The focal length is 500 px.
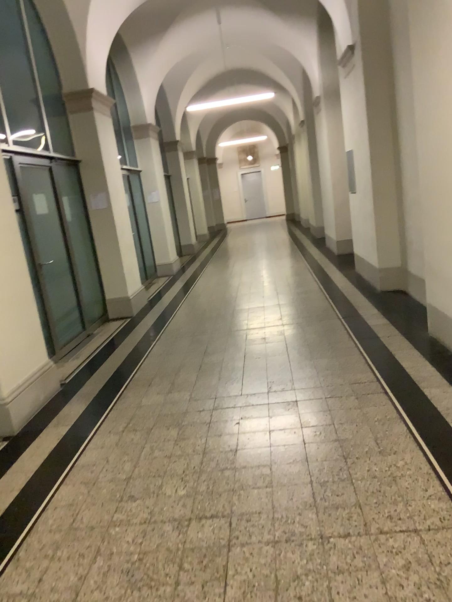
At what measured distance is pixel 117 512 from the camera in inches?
98.9

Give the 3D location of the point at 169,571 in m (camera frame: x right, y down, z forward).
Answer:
(-0.23, 1.14, 2.07)

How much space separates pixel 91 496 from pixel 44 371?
1752 mm

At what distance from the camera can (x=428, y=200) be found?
161 inches

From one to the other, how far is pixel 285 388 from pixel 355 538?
1687 millimetres

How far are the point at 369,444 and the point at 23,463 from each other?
6.95ft

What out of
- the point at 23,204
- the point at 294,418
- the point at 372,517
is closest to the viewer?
the point at 372,517

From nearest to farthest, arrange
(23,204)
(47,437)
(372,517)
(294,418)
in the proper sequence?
(372,517) < (294,418) < (47,437) < (23,204)

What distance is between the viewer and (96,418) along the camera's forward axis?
3.70 metres

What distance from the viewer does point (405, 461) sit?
2611 mm

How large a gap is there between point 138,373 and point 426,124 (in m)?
3.18

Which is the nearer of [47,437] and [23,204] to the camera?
[47,437]

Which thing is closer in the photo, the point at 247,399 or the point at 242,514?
the point at 242,514

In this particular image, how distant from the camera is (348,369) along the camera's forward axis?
12.9ft

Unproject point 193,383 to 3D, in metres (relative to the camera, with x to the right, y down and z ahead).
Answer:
(-0.26, 0.73, 4.12)

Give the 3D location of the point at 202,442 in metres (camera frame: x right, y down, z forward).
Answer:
(-0.14, 0.92, 3.12)

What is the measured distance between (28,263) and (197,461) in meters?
2.35

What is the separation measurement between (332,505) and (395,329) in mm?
2650

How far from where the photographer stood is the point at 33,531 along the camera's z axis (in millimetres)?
2441

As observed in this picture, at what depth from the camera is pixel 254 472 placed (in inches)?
106

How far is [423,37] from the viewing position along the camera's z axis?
378 cm

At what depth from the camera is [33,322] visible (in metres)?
4.16

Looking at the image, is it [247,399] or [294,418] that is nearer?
[294,418]
